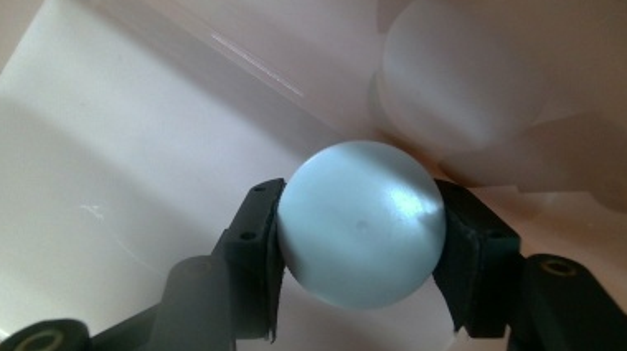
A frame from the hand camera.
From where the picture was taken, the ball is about 0.083 meters away.
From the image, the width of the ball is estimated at 0.040 meters.
